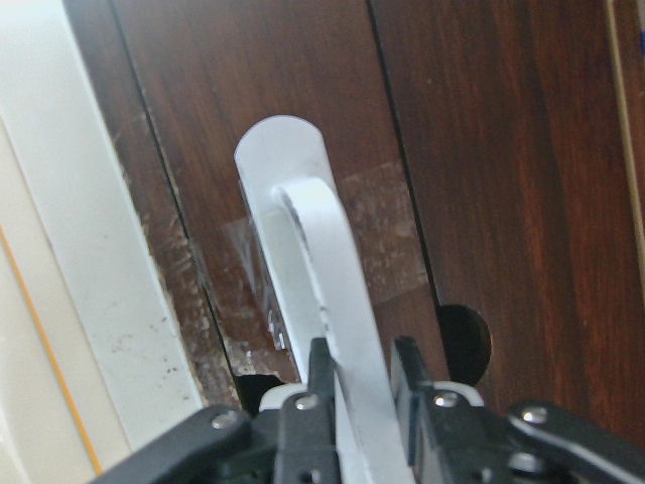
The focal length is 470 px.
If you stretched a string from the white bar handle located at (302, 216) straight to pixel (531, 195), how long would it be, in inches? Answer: Approximately 4.1in
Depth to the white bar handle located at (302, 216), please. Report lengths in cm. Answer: Approximately 13.5cm
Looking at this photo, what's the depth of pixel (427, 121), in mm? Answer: Approximately 173mm
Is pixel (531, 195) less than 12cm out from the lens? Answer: No
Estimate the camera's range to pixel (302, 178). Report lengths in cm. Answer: Approximately 15.3cm
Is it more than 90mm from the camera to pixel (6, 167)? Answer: Yes
